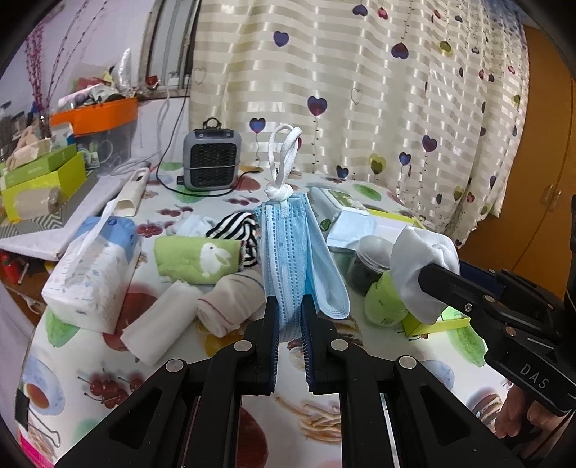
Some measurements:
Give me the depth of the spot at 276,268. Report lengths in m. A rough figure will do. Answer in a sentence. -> In camera coordinates, the spot at 276,268 has a depth of 0.11m.
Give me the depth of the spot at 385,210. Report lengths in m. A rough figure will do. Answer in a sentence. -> In camera coordinates, the spot at 385,210 has a depth of 0.55m.
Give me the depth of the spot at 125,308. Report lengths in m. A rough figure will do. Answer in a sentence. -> In camera coordinates, the spot at 125,308 has a depth of 0.20m.
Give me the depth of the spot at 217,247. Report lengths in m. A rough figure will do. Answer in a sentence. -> In camera coordinates, the spot at 217,247 has a depth of 0.24m.
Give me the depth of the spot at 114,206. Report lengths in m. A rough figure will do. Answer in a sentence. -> In camera coordinates, the spot at 114,206 has a depth of 0.21m.
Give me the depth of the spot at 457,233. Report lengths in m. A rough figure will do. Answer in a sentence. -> In camera coordinates, the spot at 457,233 has a depth of 0.86m.
